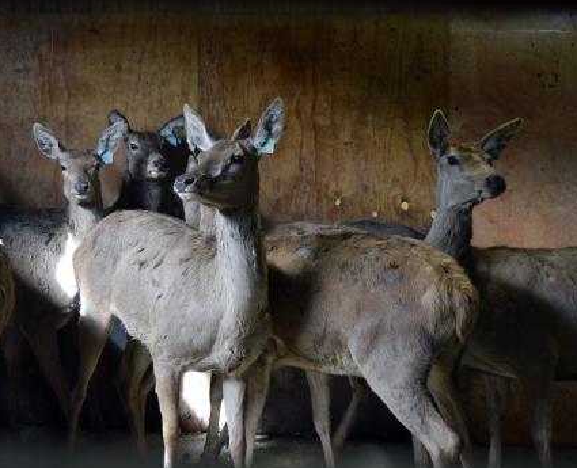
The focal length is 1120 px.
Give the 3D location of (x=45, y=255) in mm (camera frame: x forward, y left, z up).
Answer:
(8139, 1776, -159)

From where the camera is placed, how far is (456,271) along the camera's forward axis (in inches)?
241

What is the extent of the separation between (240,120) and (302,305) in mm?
2897

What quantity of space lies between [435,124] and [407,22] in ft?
5.56

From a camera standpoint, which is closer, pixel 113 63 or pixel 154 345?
pixel 154 345

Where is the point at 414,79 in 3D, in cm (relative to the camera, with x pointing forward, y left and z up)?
(873, -99, 121)

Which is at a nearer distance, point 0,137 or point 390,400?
point 390,400

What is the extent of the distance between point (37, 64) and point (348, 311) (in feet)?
13.5

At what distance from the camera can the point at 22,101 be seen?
900cm

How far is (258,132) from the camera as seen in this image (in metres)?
6.38

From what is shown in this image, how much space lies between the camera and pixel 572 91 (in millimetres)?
8580

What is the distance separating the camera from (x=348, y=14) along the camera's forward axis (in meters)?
8.96

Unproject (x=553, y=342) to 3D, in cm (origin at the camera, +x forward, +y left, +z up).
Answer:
(724, -171, -70)

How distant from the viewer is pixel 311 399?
8.21 meters

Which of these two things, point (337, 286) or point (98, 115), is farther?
point (98, 115)

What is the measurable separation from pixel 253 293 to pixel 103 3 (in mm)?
3854

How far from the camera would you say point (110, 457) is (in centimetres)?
111

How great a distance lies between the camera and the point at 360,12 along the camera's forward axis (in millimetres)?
9082

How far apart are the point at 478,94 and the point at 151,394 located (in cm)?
347

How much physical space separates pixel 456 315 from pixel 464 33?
3417mm

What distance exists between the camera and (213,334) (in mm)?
6292
